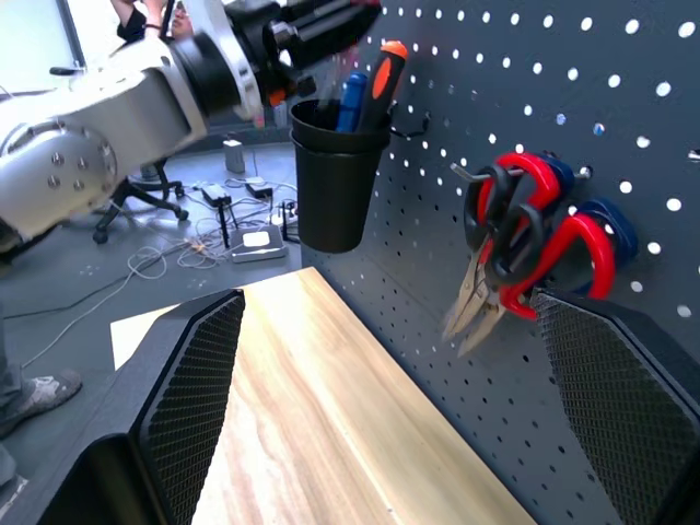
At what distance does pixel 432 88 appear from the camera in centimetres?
33.0

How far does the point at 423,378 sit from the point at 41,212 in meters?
0.40

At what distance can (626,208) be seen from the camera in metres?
0.22

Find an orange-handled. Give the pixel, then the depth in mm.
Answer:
(385, 76), 350 mm

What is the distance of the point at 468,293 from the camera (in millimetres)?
318

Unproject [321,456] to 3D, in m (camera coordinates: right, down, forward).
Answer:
(-0.024, 0.190, 0.421)

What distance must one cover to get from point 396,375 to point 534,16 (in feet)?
1.26

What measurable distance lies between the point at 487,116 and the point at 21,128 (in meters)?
0.27

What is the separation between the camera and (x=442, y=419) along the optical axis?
45.7 cm

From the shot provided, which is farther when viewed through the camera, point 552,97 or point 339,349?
point 339,349

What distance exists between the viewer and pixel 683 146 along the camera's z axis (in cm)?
19.1

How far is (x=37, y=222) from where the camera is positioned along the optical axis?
0.727 feet

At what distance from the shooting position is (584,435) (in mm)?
87

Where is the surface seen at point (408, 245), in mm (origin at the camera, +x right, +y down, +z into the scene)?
(63, -16, 436)

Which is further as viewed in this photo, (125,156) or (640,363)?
(125,156)

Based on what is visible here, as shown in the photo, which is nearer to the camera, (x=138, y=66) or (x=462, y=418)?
(x=138, y=66)

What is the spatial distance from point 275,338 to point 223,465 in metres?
0.18

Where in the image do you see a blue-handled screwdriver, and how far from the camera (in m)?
[350, 97], 0.366 m

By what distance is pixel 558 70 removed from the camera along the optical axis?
9.20 inches
